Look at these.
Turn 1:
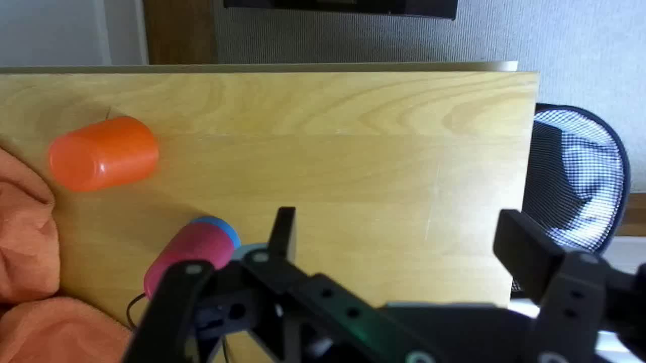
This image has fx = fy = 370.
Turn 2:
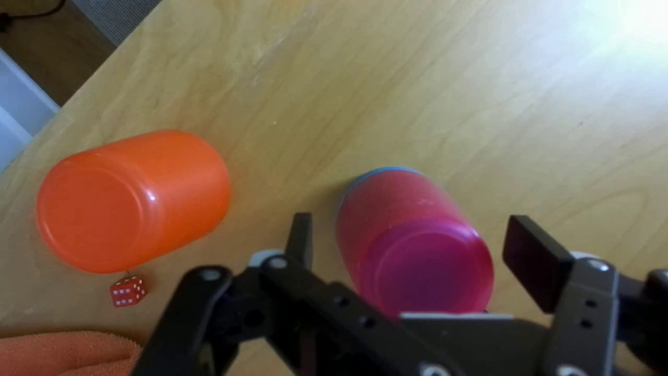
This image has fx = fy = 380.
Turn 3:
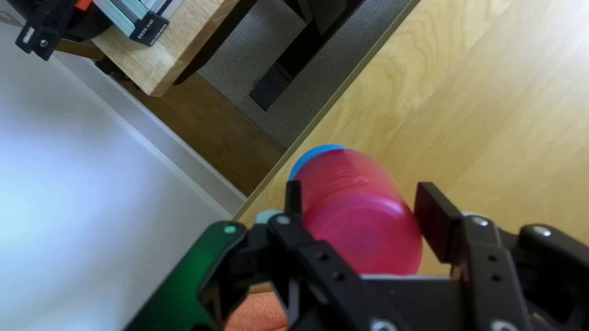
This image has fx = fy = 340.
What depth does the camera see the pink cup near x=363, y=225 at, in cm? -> 15.2 cm
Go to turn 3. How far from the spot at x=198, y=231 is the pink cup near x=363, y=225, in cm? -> 83.5 cm
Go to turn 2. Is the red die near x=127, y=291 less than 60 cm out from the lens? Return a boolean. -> true
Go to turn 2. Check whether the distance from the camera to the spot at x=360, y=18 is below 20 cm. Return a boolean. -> false
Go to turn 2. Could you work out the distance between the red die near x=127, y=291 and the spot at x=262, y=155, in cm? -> 12.5 cm
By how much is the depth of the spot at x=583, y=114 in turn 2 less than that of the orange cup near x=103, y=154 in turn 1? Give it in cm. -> 10.4 cm
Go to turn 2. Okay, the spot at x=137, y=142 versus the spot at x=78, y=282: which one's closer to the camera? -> the spot at x=137, y=142
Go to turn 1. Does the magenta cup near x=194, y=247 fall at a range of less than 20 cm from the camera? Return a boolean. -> false
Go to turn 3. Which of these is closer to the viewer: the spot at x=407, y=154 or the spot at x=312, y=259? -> the spot at x=312, y=259
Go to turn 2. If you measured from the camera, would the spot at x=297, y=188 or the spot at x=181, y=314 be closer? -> the spot at x=181, y=314
